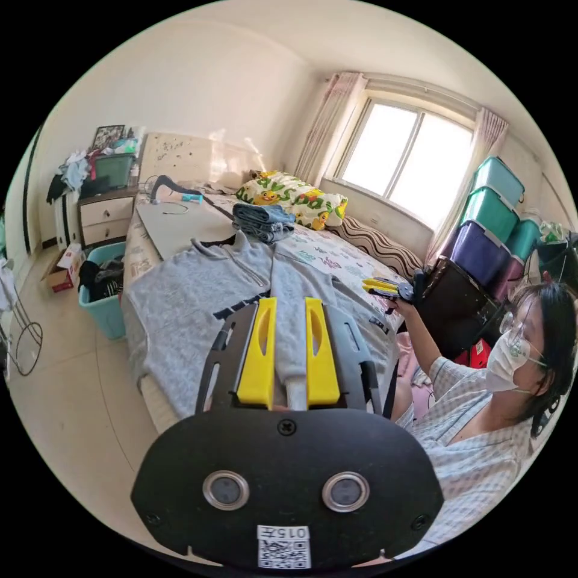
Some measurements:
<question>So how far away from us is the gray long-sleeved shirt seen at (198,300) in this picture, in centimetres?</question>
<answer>~41.0 cm</answer>
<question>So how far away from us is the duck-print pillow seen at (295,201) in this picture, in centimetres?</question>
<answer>~161.9 cm</answer>
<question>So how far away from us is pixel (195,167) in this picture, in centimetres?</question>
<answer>~157.6 cm</answer>
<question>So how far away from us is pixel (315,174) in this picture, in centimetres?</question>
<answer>~206.9 cm</answer>
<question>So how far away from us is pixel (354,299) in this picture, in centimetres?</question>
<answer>~71.0 cm</answer>
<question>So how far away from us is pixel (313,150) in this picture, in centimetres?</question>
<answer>~195.9 cm</answer>
